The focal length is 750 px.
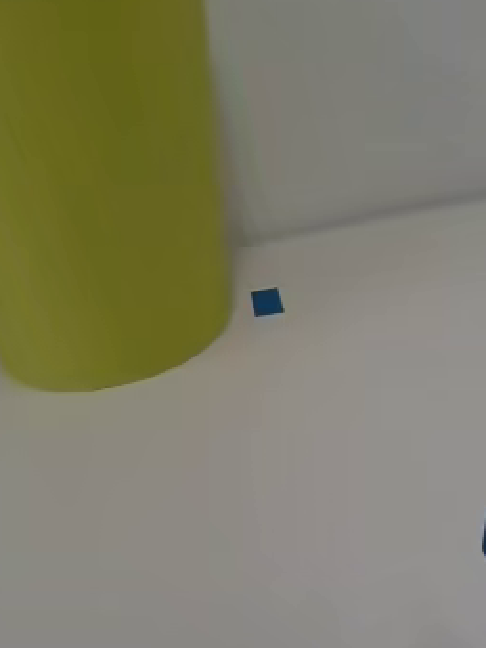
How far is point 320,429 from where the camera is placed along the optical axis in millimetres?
366

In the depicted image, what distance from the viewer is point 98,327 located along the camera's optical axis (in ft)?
1.350

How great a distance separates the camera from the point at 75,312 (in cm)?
40.5

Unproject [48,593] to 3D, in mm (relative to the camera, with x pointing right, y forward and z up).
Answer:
(-78, 298, -108)

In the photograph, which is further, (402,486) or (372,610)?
(402,486)

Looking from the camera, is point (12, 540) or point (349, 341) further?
point (349, 341)

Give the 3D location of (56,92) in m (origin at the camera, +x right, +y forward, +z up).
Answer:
(-0.086, 0.342, 0.107)

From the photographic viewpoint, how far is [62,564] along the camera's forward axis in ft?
1.021

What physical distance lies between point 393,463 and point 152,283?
162 mm

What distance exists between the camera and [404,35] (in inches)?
20.90

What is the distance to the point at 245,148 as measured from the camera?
55.6 cm

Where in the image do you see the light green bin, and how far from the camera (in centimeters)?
(67, 163), 36.2 centimeters

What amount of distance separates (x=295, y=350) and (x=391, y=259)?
0.129 metres

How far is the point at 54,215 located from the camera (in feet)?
1.230

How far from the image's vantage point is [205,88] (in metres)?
0.411

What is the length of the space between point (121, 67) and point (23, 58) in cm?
4.6

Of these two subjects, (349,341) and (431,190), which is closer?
(349,341)

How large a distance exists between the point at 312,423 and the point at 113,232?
0.462 ft
